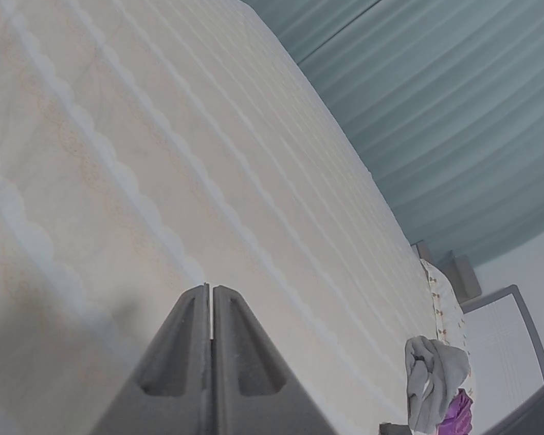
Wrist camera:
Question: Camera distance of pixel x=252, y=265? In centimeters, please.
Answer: 26.1 cm

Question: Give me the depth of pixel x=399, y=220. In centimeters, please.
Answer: 163.6 cm

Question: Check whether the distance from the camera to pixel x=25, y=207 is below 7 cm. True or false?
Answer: false

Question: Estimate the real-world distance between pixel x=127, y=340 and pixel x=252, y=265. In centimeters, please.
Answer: 14.0 cm

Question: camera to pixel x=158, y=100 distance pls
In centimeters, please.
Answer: 23.1 cm

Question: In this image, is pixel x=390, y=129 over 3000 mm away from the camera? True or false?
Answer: false

